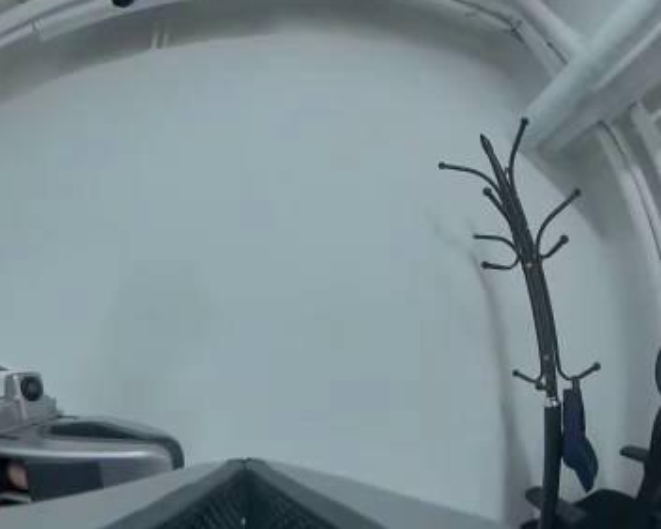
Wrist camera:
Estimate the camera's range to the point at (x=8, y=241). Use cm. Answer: about 65.7 cm
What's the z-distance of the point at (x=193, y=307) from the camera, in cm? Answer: about 76.0 cm
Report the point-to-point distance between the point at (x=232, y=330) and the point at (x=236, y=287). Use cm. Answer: about 13.2 cm
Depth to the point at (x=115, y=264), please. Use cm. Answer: about 74.2 cm
